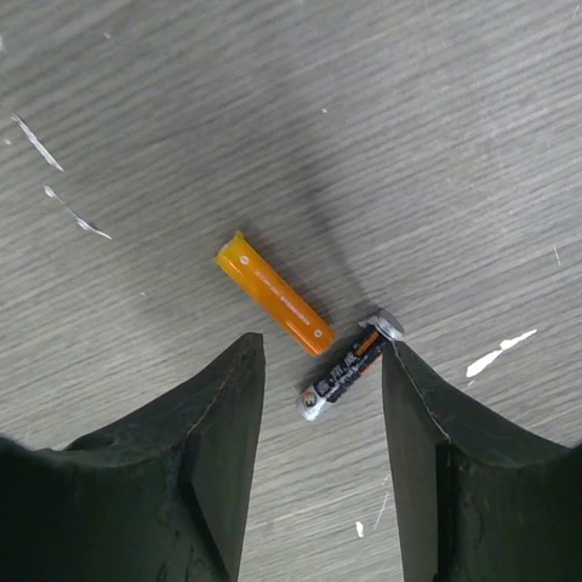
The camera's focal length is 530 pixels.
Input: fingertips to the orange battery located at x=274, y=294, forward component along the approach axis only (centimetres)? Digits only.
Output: 1.3
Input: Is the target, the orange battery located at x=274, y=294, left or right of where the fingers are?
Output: left
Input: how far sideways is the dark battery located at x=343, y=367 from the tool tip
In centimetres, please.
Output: right by 0.6
